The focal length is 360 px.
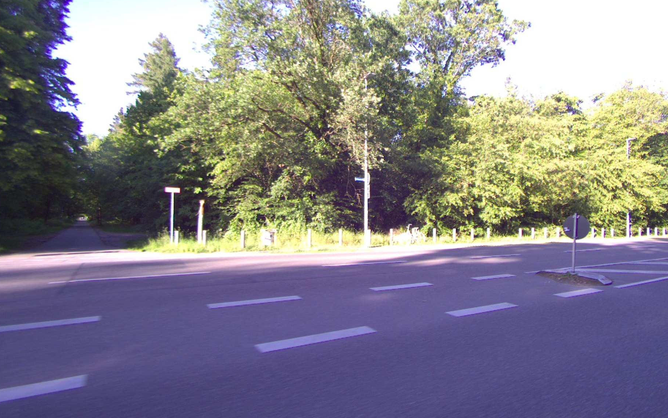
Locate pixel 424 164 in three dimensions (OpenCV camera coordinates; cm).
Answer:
(680, -319, 2677)

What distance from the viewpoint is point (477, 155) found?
25.7 meters

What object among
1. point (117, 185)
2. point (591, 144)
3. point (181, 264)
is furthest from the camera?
point (117, 185)

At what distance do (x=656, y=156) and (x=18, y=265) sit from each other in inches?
1885

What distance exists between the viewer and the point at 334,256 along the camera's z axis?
11489mm

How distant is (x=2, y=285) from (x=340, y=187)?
66.5 ft

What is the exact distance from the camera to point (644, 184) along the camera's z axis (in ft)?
108

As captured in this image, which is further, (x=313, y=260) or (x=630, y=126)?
(x=630, y=126)

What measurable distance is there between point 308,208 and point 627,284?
16393mm

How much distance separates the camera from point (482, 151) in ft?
82.0

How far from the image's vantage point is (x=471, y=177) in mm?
23516

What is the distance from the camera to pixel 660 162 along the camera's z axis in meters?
32.5

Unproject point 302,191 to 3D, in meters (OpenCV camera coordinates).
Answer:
(-1.85, -0.96, 21.26)

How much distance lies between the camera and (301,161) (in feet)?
59.3

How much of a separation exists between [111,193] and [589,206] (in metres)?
63.9

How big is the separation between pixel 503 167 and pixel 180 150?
21720 mm

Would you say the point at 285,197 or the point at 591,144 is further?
the point at 591,144

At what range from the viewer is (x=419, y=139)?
32392mm

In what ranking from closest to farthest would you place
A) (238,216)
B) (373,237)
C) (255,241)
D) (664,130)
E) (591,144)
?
1. (255,241)
2. (373,237)
3. (238,216)
4. (591,144)
5. (664,130)

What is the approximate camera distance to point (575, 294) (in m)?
6.68

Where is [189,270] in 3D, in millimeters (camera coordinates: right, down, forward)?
(-3335, 1356, 8385)

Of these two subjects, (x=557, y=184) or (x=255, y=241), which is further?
(x=557, y=184)

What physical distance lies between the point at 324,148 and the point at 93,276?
53.9 feet
